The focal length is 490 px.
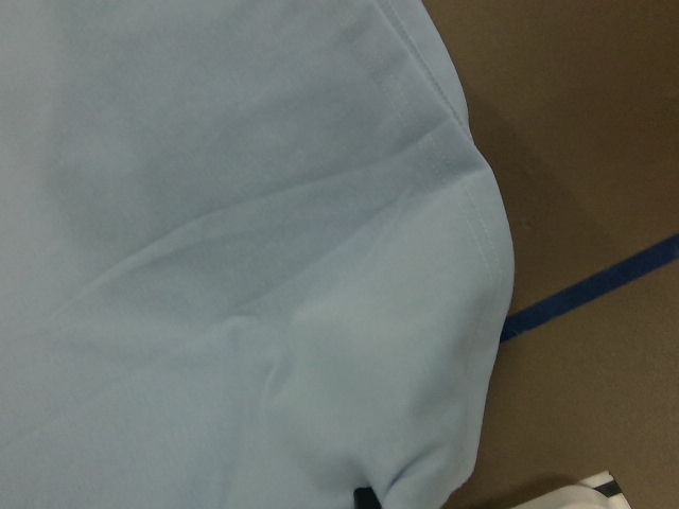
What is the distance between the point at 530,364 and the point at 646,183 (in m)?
0.095

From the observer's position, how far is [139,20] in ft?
0.827

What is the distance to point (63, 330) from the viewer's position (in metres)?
0.263

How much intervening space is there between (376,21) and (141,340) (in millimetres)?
196

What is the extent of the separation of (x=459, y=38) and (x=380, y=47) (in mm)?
36

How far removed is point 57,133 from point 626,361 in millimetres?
309

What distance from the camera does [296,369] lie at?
0.712 ft

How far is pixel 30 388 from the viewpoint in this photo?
0.262 metres

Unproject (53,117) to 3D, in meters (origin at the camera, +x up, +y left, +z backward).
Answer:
(0.074, 0.156, -0.266)

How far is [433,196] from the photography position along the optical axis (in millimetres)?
223

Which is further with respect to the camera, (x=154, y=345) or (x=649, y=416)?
(x=154, y=345)

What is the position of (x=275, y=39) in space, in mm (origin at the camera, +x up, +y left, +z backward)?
(103, 32, -238)

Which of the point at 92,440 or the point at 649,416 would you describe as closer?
the point at 649,416

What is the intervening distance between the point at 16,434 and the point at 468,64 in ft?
0.972

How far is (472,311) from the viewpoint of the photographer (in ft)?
0.674

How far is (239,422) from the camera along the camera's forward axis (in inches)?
9.07

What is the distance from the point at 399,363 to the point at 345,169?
0.095 meters

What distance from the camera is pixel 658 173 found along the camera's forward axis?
212 mm

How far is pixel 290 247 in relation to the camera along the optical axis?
239mm

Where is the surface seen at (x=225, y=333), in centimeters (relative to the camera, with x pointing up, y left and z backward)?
(-4.0, 5.8, -24.5)
